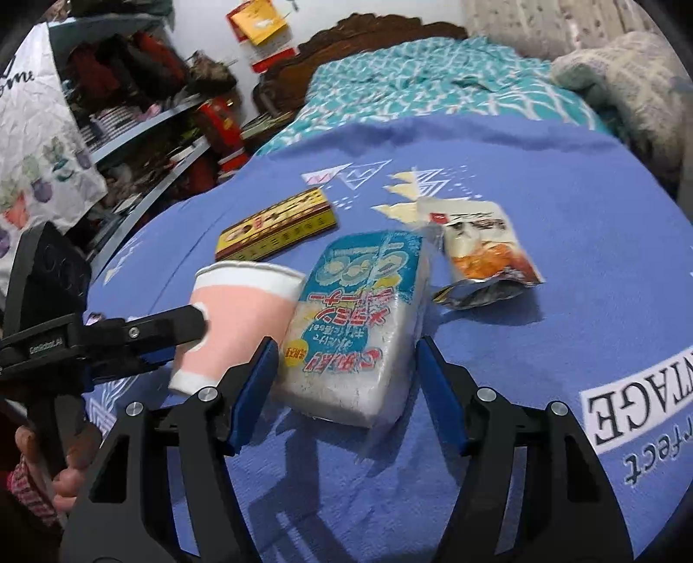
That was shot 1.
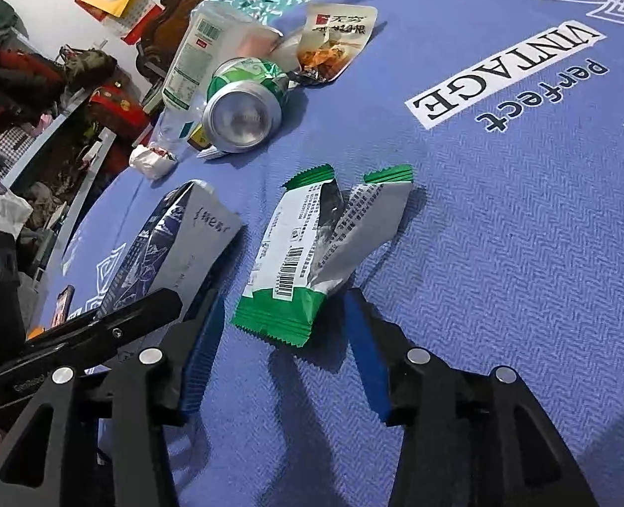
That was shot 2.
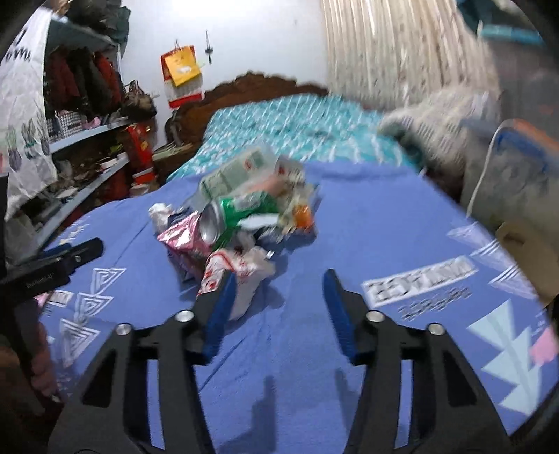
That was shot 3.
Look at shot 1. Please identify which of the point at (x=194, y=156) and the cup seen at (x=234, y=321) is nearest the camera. The cup seen at (x=234, y=321)
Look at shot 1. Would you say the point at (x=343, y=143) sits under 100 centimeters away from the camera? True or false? True
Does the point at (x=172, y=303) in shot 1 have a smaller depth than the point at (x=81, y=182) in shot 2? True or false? True
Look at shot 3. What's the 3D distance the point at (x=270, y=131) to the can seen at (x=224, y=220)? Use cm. 126.8 centimeters
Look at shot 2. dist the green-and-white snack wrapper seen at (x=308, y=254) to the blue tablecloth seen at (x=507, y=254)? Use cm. 8.1 centimeters
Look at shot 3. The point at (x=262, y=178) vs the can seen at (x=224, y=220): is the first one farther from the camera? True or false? True
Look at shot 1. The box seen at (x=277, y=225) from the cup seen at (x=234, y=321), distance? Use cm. 12.4 centimeters
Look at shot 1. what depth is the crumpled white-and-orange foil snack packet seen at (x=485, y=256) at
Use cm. 14.0 centimeters
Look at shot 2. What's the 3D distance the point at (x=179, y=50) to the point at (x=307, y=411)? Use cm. 33.9 centimeters
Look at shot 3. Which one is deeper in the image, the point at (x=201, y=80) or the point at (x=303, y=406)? The point at (x=201, y=80)
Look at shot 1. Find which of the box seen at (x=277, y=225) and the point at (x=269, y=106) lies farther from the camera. The point at (x=269, y=106)
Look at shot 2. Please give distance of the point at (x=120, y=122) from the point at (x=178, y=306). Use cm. 204.4 centimeters
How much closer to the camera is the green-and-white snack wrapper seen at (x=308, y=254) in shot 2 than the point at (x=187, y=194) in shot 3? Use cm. 40.1 centimeters
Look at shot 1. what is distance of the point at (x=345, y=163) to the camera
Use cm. 37.7 centimeters
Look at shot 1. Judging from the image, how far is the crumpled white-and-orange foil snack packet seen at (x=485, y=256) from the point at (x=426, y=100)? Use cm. 70.5 centimeters
